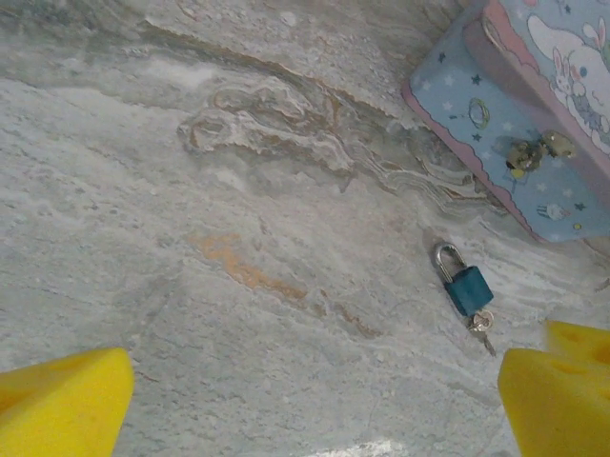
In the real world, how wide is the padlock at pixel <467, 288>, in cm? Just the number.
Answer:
2.6
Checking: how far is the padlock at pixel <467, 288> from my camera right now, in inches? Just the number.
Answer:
9.5
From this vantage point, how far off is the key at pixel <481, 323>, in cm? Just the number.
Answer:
25.4
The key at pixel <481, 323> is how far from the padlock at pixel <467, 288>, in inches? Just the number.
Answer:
1.3
